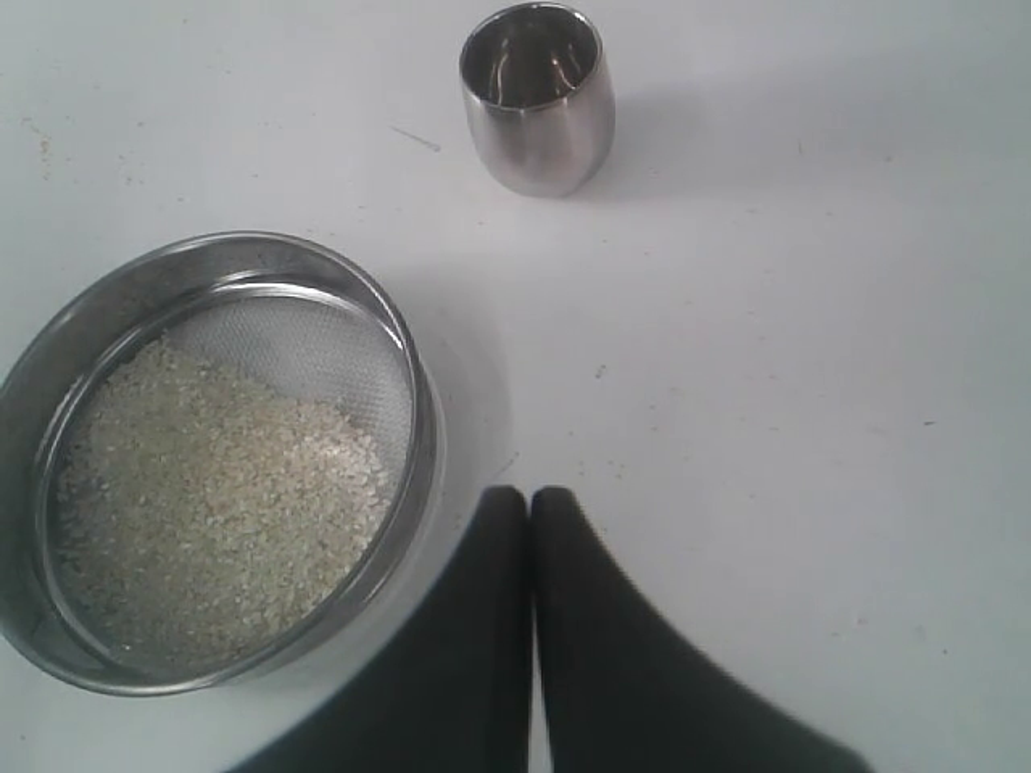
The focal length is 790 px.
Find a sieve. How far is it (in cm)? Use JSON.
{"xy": [274, 306], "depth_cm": 42.4}
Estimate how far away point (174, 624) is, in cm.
35.1
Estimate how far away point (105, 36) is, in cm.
55.3
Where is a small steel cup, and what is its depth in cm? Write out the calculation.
Position in the image: (532, 65)
Edges: (468, 113), (611, 87)
Size in pixels = √((611 - 468)² + (113 - 87)²) = 145 px
Real size ≈ 6.9 cm
Distance from the camera = focal length · real size / size in pixels = 790 · 6.9 / 145 = 37.6 cm
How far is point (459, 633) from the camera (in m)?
0.08
